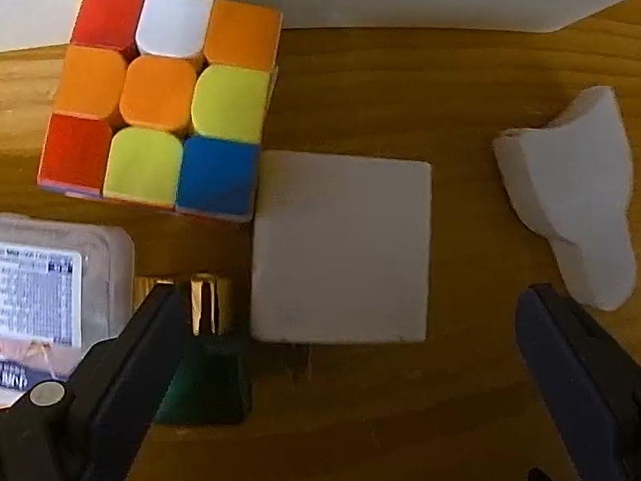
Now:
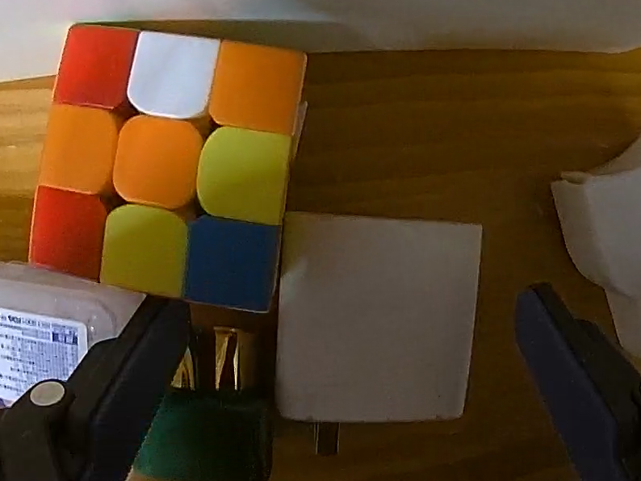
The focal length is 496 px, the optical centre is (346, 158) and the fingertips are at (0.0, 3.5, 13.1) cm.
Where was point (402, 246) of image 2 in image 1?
[361, 180]
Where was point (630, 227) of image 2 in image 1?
[566, 178]
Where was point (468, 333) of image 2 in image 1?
[425, 259]
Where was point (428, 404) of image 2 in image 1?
[392, 327]
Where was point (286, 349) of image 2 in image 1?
[260, 279]
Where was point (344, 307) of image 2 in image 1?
[312, 235]
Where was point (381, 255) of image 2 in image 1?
[343, 187]
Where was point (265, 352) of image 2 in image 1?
[240, 295]
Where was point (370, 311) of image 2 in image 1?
[335, 239]
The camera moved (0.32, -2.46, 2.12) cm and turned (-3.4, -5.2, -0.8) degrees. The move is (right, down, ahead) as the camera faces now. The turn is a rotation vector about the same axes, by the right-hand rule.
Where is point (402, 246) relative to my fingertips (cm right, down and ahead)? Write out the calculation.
In image 1: (361, 180)
Lens distortion: small
Without the rotation = (361, 180) rotated by (3.4, 5.2, 0.8) degrees = (406, 151)
Disparity in y = 151 - 246 = -95 px
Pixels from centre = 151 - 158 = -7 px
Depth = (focal length × move down - pixels from centre × move ahead) / disparity = (496 × (-2.46) - (-7) × 2.12) / (-95) = (-1220.16 - (-14.84)) / (-95) = -1205.32 / (-95) = 12.7 cm
Right of the camera = (x - centre x) × depth / focal length = (402 - 346) × 12.7 / 496 = 1.4 cm
Down from the camera = (y - centre y) × depth / focal length = (246 - 158) × 12.7 / 496 = 2.3 cm
Offset = (right, down, depth) - fingertips = (1.4, 2.3, 12.7) - (0.0, 3.5, 13.1) = (1.4, -1.2, -0.4) cm
Between the fingers? maybe
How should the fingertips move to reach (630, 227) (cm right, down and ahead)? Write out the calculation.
In image 1: (566, 178)
Lens distortion: too large to triangulate
Depth by eye ≈ 14.2 cm
Right of the camera ≈ 9.3 cm
Down from the camera ≈ 2.2 cm
Offset = (right, down, depth) - fingertips = (9.3, 2.2, 14.2) - (0.0, 3.5, 13.1) = (9.3, -1.3, 1.1) cm
Between the fingers? no
